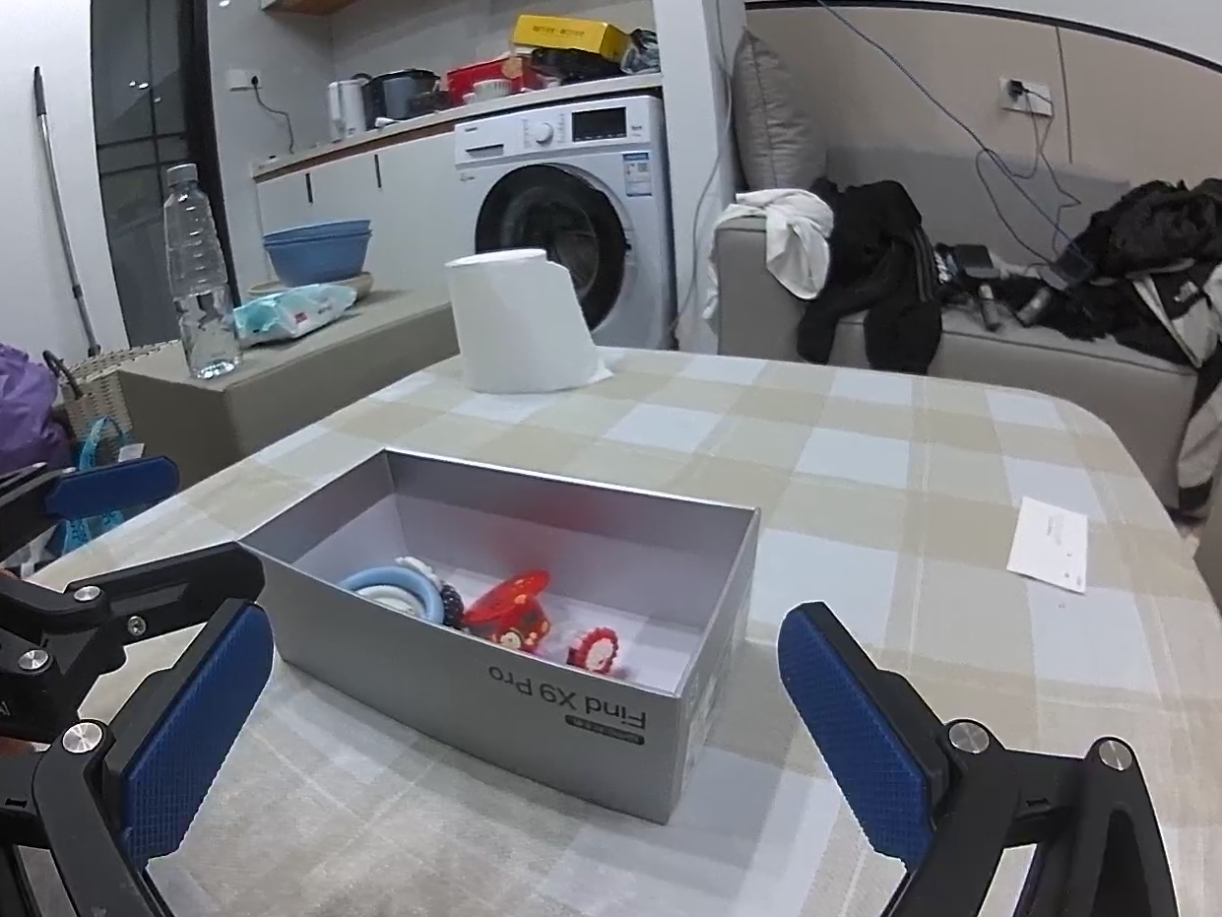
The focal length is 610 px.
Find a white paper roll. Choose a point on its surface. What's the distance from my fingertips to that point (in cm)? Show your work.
Where the fingertips would meet: at (534, 597), depth ≈ 12.9 cm
White paper roll: at (524, 338), depth ≈ 53.6 cm
Ahead = object depth − fingertip depth = 53.6 − 12.9 = 40.7 cm
Right of the fingertips ≈ -0.5 cm
Down from the fingertips ≈ -11.8 cm
Total distance = √(ahead² + right² + down²) = √(40.7² + (-0.5)² + (-11.8)²) = 42.4 cm
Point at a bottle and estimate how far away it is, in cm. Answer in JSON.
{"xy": [202, 294], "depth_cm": 52.8}
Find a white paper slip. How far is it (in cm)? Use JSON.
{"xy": [1044, 534], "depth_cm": 24.8}
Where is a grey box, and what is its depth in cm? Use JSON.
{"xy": [661, 569], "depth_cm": 23.8}
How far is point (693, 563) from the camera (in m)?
0.229
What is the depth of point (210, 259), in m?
0.538
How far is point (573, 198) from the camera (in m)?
1.412
